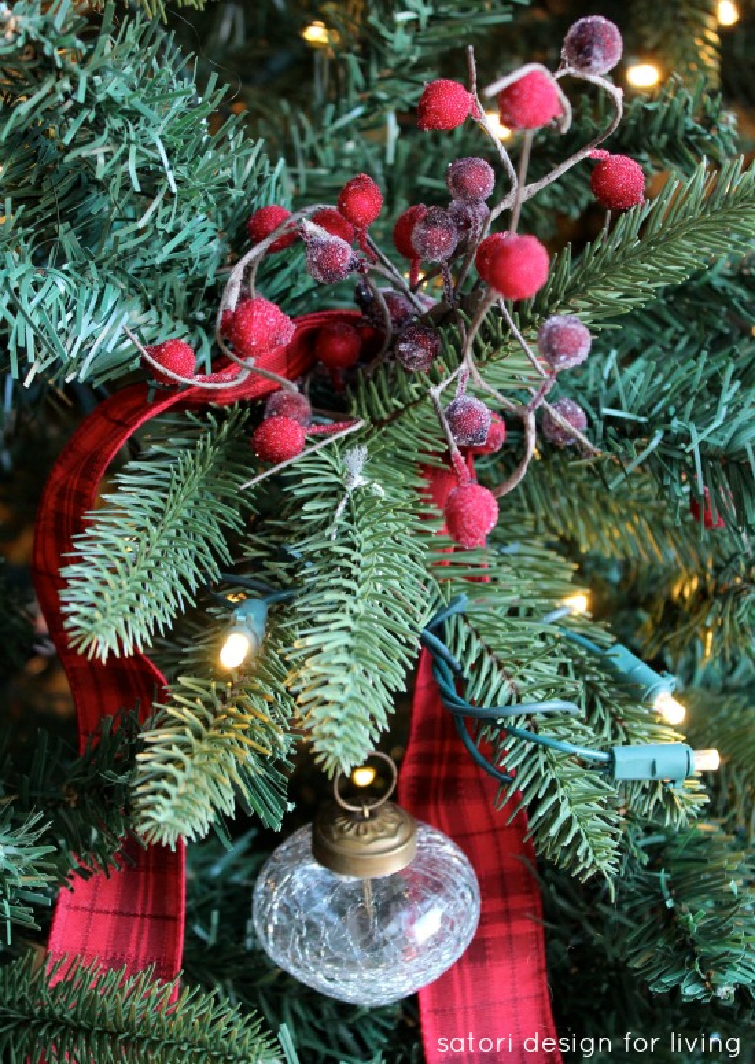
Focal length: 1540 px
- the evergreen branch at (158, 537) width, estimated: 37 millimetres.
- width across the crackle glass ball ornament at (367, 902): 67 millimetres.
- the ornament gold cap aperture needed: 31 millimetres.
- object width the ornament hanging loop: 20 millimetres.
